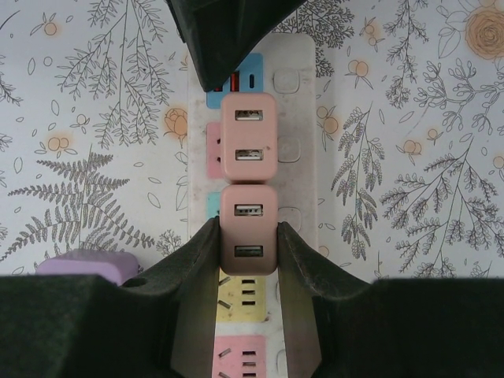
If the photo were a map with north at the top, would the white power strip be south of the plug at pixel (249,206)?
no
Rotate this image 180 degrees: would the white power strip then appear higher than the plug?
no
